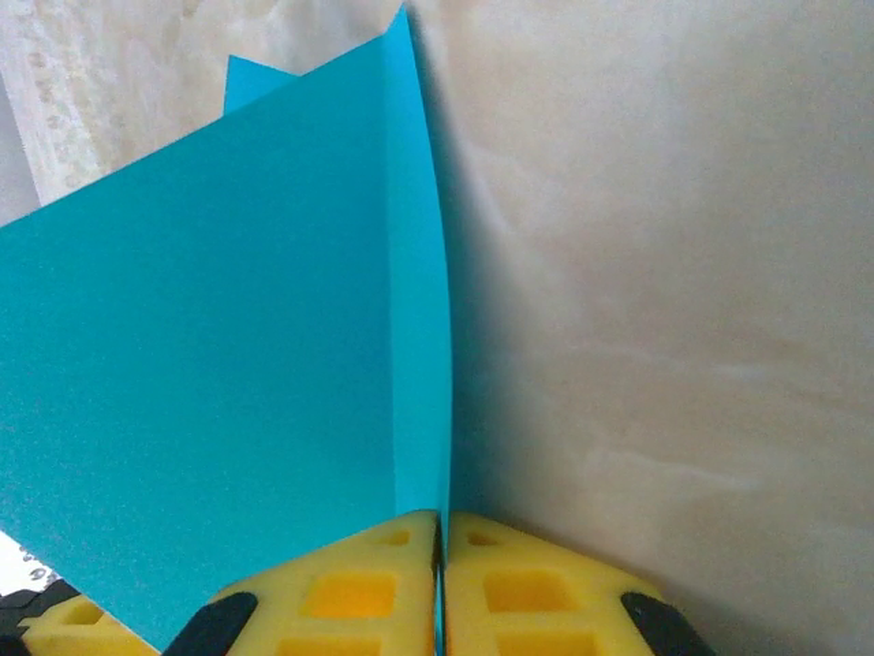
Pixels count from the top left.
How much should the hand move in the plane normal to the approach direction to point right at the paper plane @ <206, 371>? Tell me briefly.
The gripper should go 1.5 inches left and 1.1 inches up.
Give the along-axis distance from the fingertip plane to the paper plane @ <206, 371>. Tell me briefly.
Looks like 0.3 inches.
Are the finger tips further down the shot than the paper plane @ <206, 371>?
Yes.
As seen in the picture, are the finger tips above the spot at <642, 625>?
Yes.
